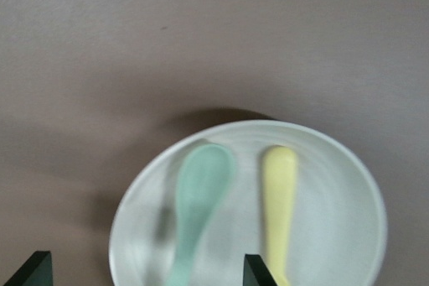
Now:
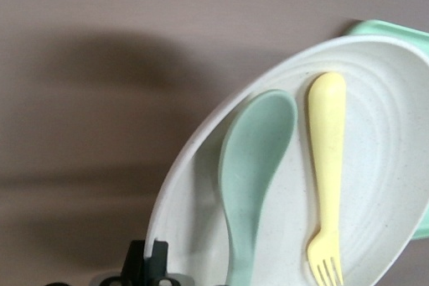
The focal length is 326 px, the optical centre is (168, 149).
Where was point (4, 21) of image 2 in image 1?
[405, 68]
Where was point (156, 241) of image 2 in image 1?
on the gripper
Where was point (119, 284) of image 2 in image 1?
on the gripper
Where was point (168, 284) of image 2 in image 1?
on the gripper
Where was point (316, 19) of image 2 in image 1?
out of view
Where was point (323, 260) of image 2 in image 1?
out of view
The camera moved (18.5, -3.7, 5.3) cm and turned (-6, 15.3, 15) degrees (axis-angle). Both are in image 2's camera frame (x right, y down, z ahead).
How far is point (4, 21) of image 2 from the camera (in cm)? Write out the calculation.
Match in image 1: (405, 68)
Lens distortion: small
Corrected for the turn = (405, 68) rotated by (6, -15.3, -15) degrees = (269, 1)
Shift in x = 269 - 4 = 265 px
Pixels from centre = 269 - 168 = 101 px
Depth = (focal length × move right - pixels from centre × move ahead) / shift = (326 × 18.5 - 101 × 5.3) / 265 = (6031 - 535.3) / 265 = 5495.7 / 265 = 20.7 cm
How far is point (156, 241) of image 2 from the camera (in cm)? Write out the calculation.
Match in image 1: it moves with the camera, so can't triangulate
Estimated depth ≈ 15.8 cm
